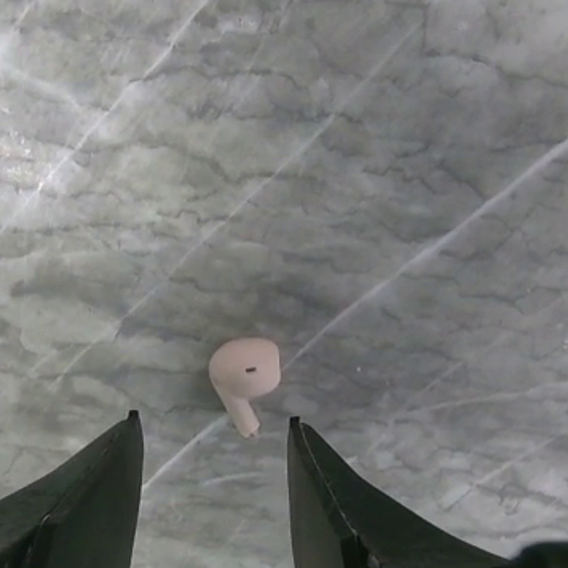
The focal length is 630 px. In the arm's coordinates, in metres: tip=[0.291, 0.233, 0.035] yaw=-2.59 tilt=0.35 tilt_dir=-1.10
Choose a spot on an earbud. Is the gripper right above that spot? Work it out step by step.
Earbud: pixel (244, 369)
Spot straight below the gripper: (211, 392)
Offset right in the image ≈ 0.008 m
Offset up in the image ≈ 0.009 m
Image right, in the arm's axes = (cos(yaw), sin(yaw)) = (cos(-2.59), sin(-2.59)) = (-0.852, -0.524)
Image up, in the arm's axes = (-sin(yaw), cos(yaw)) = (0.524, -0.852)
Move = offset right × image right + offset up × image up = 0.008 × (-0.852, -0.524) + 0.009 × (0.524, -0.852) = (-0.002, -0.012) m
Target = tip + move = (0.291, 0.233) + (-0.002, -0.012) = (0.289, 0.221) m
Distance to move = √((-0.002)² + (-0.012)²) = 0.012 m
Lined up (within 0.02 m)? 0.012 < 0.02, so yes
